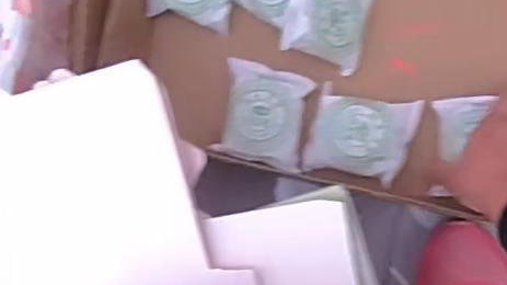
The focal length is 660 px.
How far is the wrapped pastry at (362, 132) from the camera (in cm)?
59.6
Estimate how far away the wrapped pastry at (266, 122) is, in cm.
61.0
